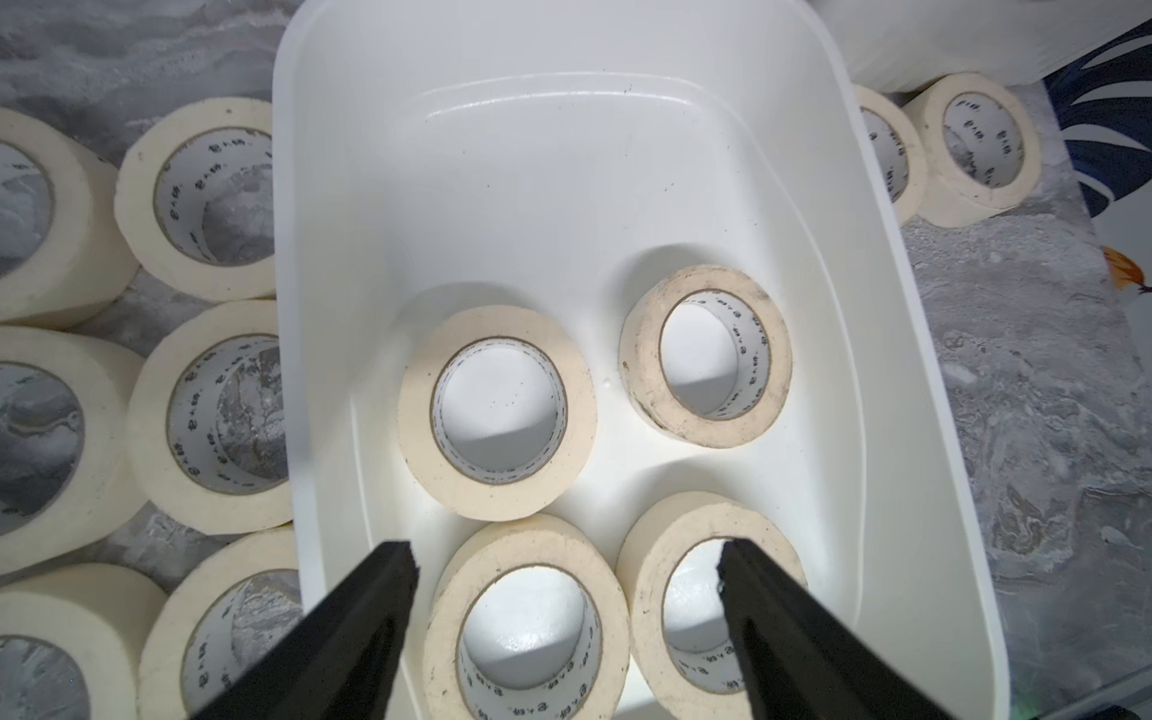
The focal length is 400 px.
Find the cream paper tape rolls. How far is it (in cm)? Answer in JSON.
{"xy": [499, 501], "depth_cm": 22.9}
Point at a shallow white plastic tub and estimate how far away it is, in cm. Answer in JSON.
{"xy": [561, 186], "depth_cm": 30.1}
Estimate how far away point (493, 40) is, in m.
0.263
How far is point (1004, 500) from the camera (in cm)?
32.2
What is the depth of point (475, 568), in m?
0.220
